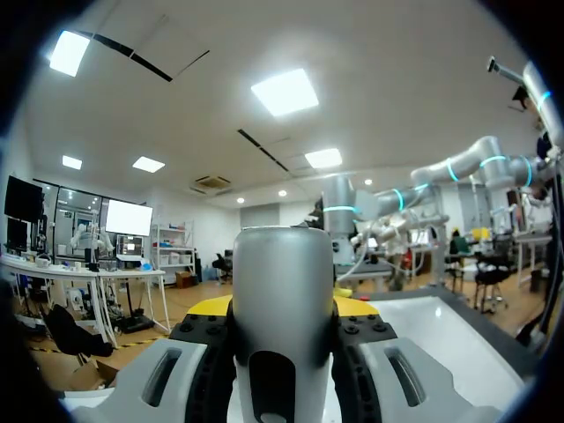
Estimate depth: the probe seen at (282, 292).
approximately 7.3 centimeters
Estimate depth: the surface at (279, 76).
approximately 143.3 centimeters
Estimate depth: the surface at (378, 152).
approximately 307.1 centimeters
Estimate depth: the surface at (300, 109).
approximately 209.3 centimeters
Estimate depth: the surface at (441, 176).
approximately 56.8 centimeters
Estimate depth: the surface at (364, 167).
approximately 374.7 centimeters
